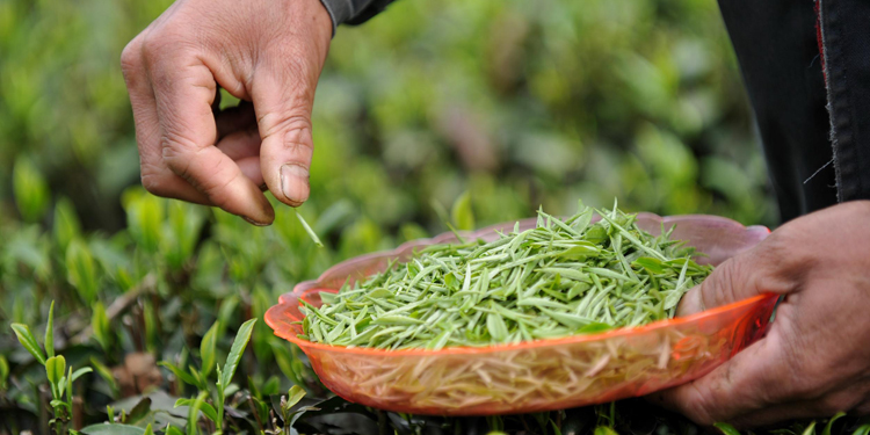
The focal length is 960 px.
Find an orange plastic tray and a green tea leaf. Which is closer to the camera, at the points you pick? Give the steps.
Orange plastic tray: pixel (537, 360), depth: about 40.6 cm
Green tea leaf: pixel (237, 352), depth: about 47.5 cm
Depths: 40.6 < 47.5
Closer: orange plastic tray
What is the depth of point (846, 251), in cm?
41.4
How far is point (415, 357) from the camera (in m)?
0.412
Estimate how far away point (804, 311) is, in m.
0.420
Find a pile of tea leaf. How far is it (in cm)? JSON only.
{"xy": [513, 288], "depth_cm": 45.3}
